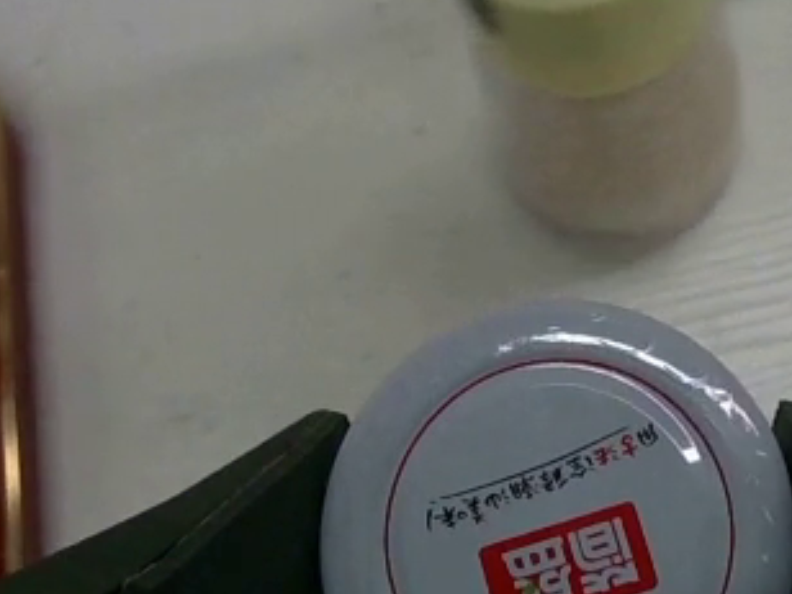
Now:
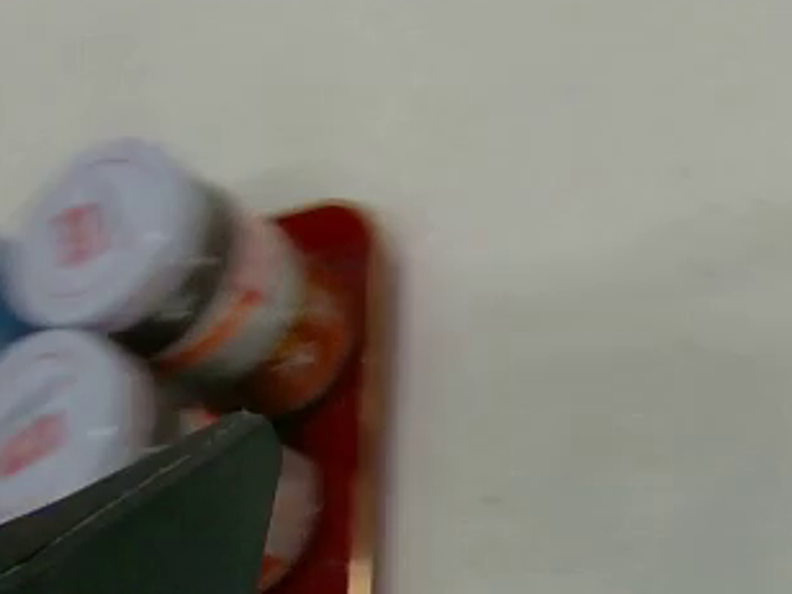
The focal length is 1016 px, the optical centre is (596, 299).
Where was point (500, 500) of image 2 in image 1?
[199, 432]
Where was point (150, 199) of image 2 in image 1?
out of view
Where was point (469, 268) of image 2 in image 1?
[123, 150]
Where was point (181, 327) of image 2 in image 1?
out of view
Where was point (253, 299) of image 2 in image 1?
out of view
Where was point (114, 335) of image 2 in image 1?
out of view
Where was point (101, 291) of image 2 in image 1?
out of view
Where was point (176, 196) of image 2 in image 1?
out of view
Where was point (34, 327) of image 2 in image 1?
out of view
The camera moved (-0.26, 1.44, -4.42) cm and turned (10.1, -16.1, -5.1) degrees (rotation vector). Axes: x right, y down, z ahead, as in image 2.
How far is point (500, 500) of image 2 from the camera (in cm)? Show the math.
Same point in image 1: (199, 432)
Lens distortion: small
With the camera's turn undone = (199, 432) rotated by (-10.1, 16.1, 5.1) degrees = (477, 583)
Parallax in y = 583 - 500 = 83 px
Pixels from centre = 583 - 299 = 284 px
Depth = (focal length * move down - pixels from centre * move ahead) / parallax = (1016 * 1.44 - 284 * (-4.42)) / 83 = (1463.04 - (-1255.28)) / 83 = 2718.32 / 83 = 32.8 cm
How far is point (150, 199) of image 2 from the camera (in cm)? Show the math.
Same point in image 1: out of view, so can't triangulate
Estimated depth: about 29.6 cm
